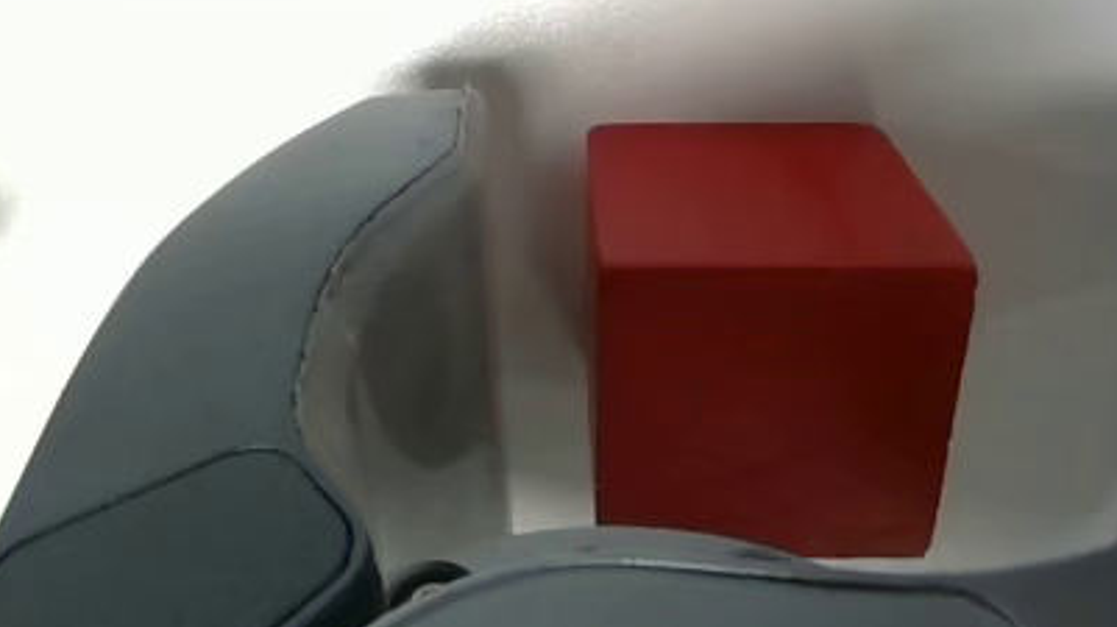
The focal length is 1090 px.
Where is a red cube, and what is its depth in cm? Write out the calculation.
Location: (772, 383)
Edges: (597, 339), (967, 339)
Span in the image = 967 − 597 = 370 px
Real span ≈ 3.9 cm
Distance from the camera = focal length × real span ÷ span in the image = 1090 × 3.9 ÷ 370 = 11.5 cm
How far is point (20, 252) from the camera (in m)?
0.17
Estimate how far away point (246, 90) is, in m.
0.15
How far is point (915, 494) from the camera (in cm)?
12.3
